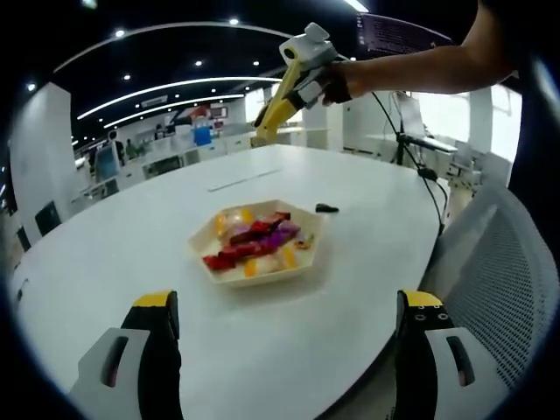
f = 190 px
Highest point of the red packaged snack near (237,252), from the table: 0.034 meters.
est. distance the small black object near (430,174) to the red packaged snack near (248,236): 0.717 meters.
